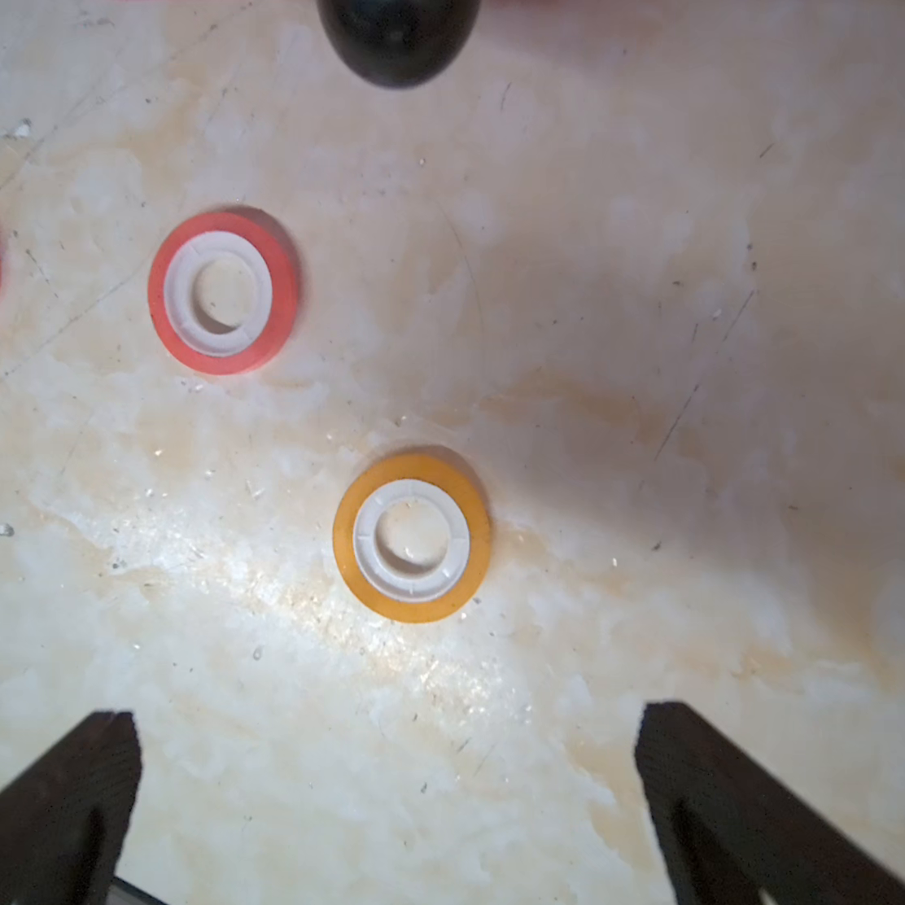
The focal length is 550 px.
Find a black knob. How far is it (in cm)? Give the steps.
Location: (400, 8)
Edges: (322, 23), (473, 23)
Size in pixels = 473 - 322 = 151 px
Real size: about 2.7 cm
Distance from the camera = focal length * real size / size in pixels = 550 * 2.7 / 151 = 9.8 cm
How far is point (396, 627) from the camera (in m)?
0.198
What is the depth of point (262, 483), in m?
0.201
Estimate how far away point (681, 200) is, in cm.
17.5
